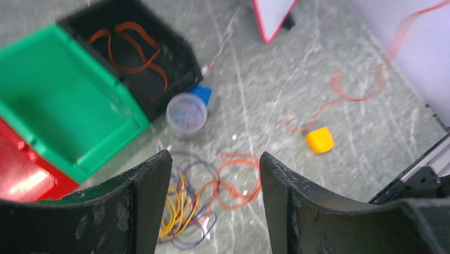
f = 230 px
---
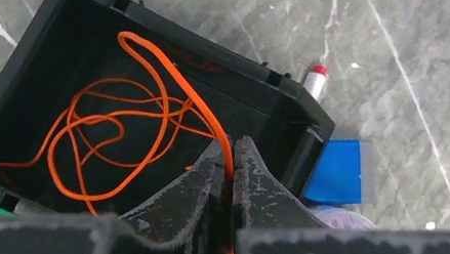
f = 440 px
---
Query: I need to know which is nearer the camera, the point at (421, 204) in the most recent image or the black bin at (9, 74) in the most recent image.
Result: black bin at (9, 74) in the most recent image
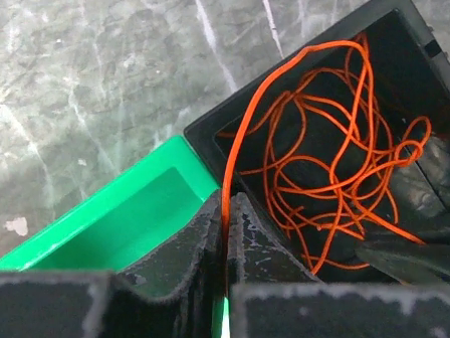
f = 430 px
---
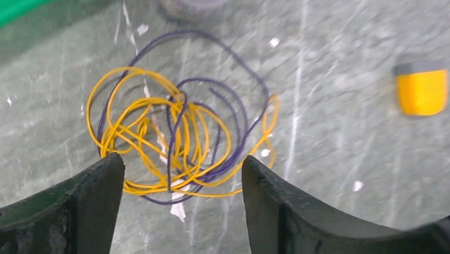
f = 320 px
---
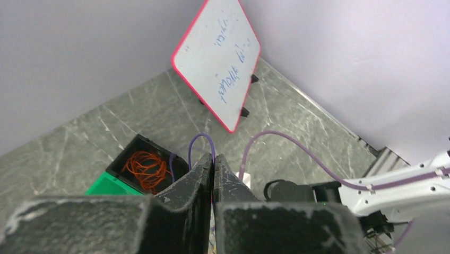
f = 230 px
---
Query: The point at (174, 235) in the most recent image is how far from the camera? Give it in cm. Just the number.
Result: 4.7
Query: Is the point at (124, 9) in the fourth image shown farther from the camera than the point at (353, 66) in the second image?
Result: No.
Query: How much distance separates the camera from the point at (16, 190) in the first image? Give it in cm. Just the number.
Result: 29.5
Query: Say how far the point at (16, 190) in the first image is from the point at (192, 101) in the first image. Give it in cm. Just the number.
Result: 26.0
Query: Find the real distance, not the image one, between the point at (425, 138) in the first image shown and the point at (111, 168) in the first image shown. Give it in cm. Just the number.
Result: 65.0
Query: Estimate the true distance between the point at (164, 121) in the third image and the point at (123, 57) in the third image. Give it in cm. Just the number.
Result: 4.4
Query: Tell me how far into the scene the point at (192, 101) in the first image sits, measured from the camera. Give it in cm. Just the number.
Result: 34.7
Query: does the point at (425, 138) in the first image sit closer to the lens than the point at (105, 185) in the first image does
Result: No.
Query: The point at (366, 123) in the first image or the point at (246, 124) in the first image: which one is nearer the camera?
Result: point at (246, 124) in the first image
